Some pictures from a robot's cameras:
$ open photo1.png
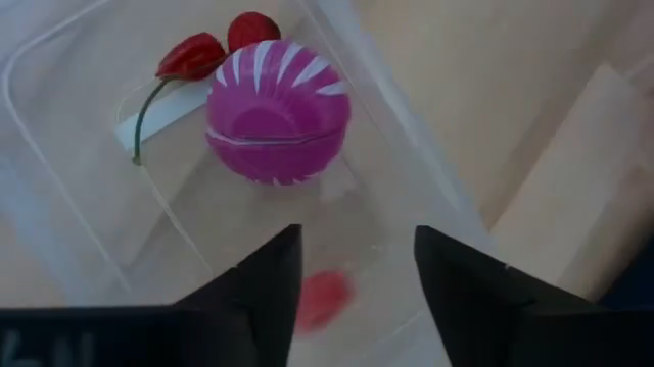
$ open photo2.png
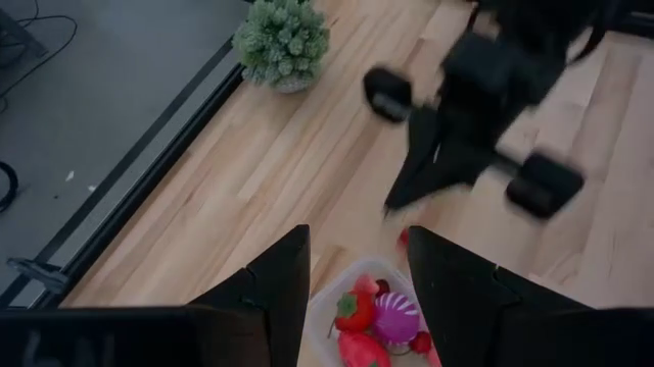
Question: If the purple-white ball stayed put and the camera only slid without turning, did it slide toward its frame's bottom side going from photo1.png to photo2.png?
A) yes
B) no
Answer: B

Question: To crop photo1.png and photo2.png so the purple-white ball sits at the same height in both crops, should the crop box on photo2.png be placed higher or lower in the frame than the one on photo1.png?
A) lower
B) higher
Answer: A

